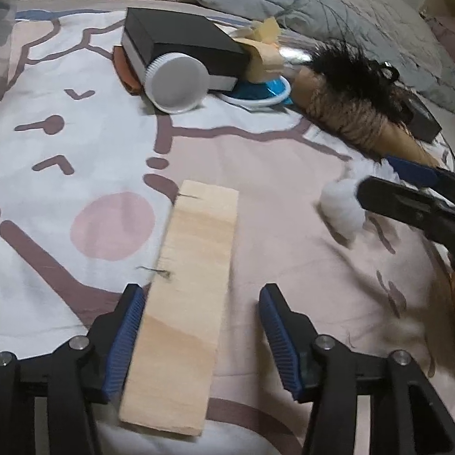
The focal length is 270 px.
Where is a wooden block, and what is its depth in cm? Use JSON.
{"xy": [166, 392], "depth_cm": 8.5}
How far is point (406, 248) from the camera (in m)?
0.181
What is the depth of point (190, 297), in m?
0.110
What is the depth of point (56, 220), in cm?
13.2
